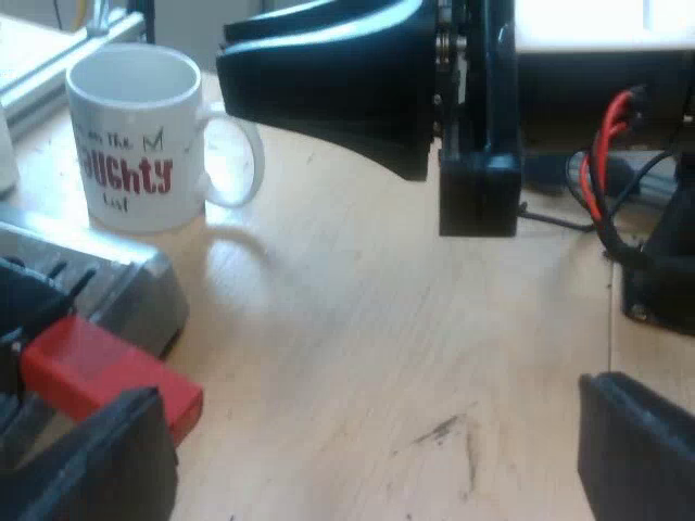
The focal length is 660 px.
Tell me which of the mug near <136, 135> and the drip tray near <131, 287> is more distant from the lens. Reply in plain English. Of the mug near <136, 135> and the drip tray near <131, 287>, the more remote from the camera is the mug.
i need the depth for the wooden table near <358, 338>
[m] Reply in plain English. Along the camera's viewing axis, the wooden table near <358, 338> is 0.40 meters out.
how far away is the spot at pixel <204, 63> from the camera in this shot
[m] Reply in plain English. The spot at pixel <204, 63> is at a depth of 1.34 meters.
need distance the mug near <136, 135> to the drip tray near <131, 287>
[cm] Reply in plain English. The real-world distance between the mug near <136, 135> and the drip tray near <131, 287> is approximately 11 centimeters.
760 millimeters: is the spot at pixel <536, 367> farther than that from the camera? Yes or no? No.
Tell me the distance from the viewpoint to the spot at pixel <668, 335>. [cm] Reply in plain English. Seen from the camera, the spot at pixel <668, 335> lies at a depth of 44 centimeters.
